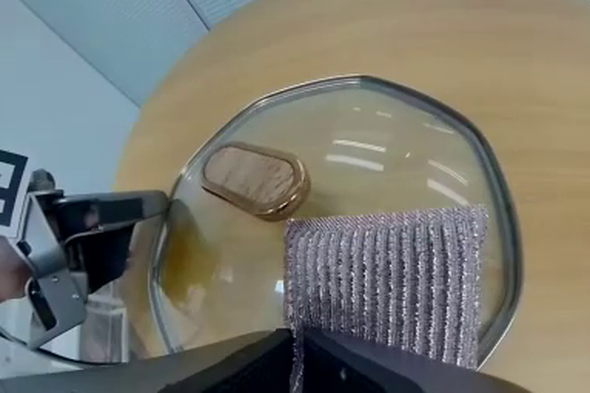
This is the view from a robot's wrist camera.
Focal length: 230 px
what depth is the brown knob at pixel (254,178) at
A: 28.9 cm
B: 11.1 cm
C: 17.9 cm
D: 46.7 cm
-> B
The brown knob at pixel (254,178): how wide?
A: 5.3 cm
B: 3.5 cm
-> B
